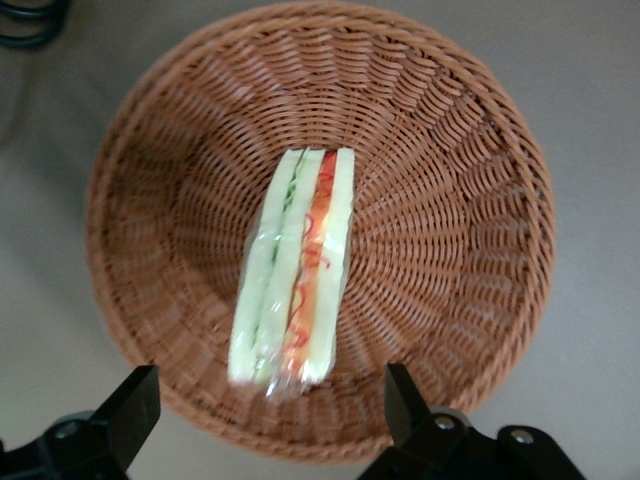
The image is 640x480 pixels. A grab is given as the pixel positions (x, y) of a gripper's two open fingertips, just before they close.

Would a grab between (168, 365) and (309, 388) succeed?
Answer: No

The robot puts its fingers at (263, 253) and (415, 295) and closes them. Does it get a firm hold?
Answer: No

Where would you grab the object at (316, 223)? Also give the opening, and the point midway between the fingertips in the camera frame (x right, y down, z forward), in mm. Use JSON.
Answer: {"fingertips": [[214, 302], [360, 321]], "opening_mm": 79, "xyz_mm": [-19, 36, 208]}

